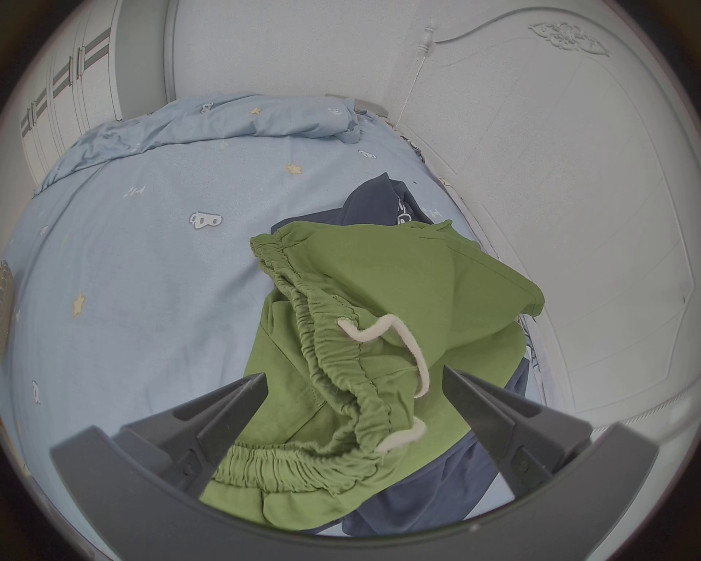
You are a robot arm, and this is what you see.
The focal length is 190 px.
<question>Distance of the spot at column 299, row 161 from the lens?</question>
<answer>35.7 cm</answer>
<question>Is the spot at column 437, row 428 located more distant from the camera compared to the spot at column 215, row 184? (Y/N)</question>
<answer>N</answer>
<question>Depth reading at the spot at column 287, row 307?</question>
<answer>15.5 cm</answer>
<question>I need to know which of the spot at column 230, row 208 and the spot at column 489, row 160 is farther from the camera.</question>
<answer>The spot at column 489, row 160</answer>
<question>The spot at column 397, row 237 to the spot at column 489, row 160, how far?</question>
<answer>42.1 cm</answer>
